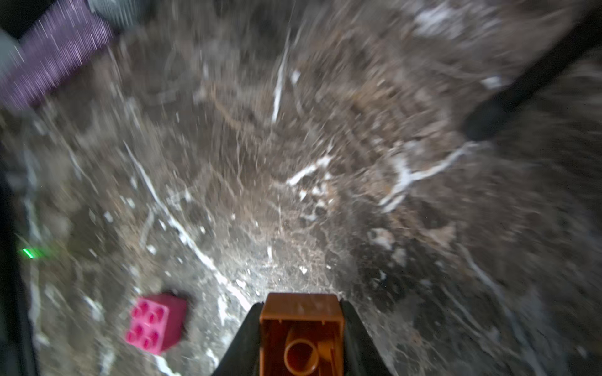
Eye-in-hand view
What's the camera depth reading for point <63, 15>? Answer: 23.4cm
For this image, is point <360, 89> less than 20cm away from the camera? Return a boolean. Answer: true
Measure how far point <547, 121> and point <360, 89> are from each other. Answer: 11.6cm
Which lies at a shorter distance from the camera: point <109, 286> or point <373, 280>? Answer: point <373, 280>
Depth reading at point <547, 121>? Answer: 13.0cm
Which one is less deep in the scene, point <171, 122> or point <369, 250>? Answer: point <369, 250>
